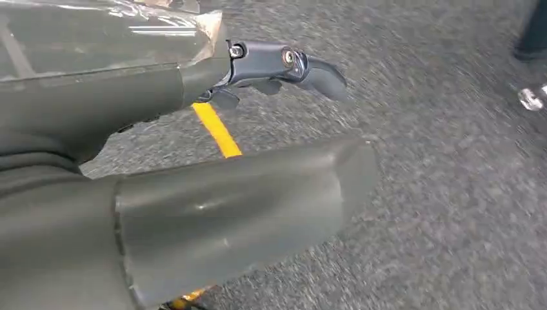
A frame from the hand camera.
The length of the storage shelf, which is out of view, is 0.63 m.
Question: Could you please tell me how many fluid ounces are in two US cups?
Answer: 16 fluid ounces

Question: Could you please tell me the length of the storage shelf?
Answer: The storage shelf is 0.63 m long.

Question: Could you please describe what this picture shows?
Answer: A dark grey robotic hand with a jointed finger is seen close up above a speckled grey floor with a yellow stripe on it.

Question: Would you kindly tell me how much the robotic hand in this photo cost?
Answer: I'm sorry, but the photo doesn't show what the hand cost.

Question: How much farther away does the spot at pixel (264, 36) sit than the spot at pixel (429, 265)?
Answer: 136 millimeters

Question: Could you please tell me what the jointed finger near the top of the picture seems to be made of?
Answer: Metal and dark plastic

